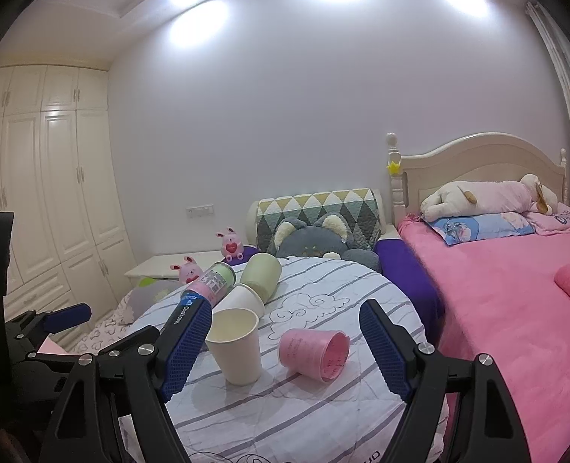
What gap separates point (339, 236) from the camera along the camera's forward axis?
1.061 metres

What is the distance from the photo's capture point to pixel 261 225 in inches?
49.79

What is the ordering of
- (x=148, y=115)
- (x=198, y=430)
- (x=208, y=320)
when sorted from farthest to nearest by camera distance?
(x=148, y=115) > (x=198, y=430) > (x=208, y=320)

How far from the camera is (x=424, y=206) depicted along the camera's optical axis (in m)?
1.062

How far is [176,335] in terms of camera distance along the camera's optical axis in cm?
8.0

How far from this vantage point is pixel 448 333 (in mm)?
490

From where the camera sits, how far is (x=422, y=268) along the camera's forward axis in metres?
0.731

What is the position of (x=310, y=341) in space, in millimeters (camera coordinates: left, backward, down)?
(-29, -238, 122)

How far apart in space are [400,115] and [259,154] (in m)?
0.860

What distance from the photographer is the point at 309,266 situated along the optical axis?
22.27 inches

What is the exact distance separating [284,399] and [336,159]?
1.226 m

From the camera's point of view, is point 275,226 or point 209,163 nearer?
point 275,226

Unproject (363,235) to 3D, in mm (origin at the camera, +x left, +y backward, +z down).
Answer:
(-386, -1101, 19)

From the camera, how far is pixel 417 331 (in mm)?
278

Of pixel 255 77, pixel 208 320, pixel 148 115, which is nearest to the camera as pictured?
pixel 208 320

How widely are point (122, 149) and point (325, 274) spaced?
200.2 cm

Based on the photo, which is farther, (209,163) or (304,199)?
(209,163)

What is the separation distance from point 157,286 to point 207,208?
621 millimetres

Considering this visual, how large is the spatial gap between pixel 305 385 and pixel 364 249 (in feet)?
3.108

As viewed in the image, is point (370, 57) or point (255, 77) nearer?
point (370, 57)

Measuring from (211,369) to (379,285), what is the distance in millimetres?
335

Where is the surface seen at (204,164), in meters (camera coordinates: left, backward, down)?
(0.527, -1.439, -0.449)

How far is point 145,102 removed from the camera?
140.1cm
